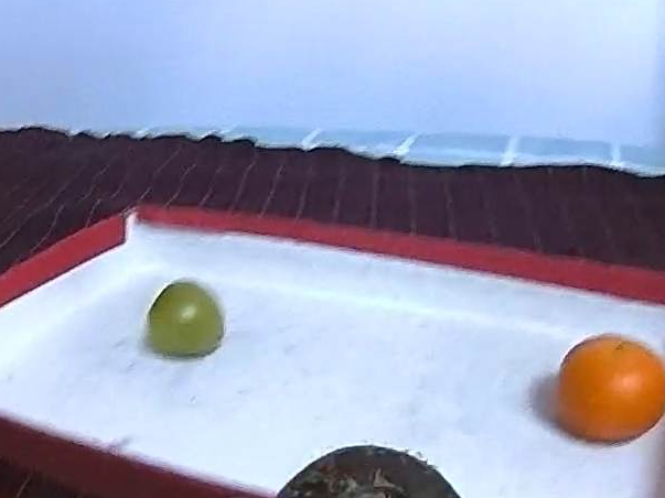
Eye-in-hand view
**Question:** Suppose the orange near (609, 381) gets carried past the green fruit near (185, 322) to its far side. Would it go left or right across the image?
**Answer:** left

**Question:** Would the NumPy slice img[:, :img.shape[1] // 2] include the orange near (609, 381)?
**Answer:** no

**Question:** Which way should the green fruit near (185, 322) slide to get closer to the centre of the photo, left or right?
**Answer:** right

